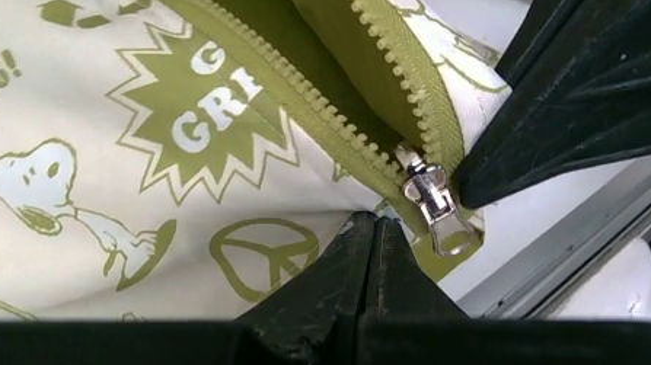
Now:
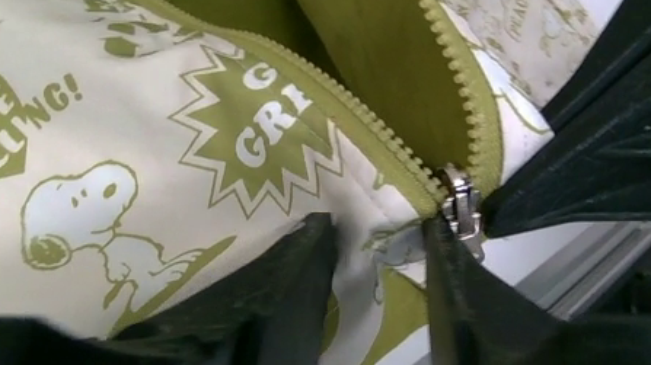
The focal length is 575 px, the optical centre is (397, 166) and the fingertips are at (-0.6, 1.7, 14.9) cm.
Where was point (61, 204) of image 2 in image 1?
[16, 180]
